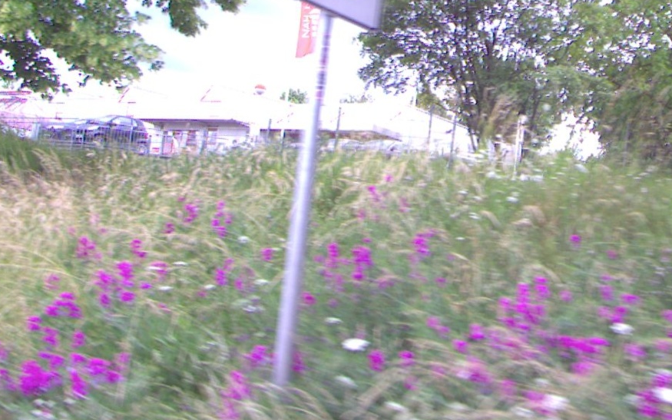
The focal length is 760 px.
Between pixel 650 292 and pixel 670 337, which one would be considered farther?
pixel 650 292

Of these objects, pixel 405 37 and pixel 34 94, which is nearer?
pixel 34 94

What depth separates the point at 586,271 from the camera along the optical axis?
16.3ft

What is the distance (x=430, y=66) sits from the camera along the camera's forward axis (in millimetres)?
14402

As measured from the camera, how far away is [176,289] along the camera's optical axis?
565 cm

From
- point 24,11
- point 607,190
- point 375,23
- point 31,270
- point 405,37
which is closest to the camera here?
point 375,23

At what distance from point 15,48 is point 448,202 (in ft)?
20.4

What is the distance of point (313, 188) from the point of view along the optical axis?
8593 millimetres

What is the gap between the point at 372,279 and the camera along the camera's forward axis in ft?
14.3

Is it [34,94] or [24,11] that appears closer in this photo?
[24,11]

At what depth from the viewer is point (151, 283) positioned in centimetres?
468

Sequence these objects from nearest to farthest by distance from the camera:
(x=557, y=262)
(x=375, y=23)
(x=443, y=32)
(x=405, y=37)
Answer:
1. (x=375, y=23)
2. (x=557, y=262)
3. (x=443, y=32)
4. (x=405, y=37)

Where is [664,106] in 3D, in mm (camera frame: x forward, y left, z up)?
(17640, -8104, 2476)

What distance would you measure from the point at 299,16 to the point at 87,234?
2557 centimetres

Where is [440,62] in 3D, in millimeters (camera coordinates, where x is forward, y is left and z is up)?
(14398, -2012, 2713)

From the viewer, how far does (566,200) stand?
6784 mm

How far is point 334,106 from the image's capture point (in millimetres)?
54042

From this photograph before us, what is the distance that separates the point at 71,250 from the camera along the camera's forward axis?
17.1 feet

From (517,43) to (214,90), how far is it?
153ft

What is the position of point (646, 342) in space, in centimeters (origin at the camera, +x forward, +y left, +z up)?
(382, -165, -68)

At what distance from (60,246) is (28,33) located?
4.64 m

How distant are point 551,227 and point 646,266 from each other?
1097 mm

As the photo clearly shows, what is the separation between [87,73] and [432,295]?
6.50 meters
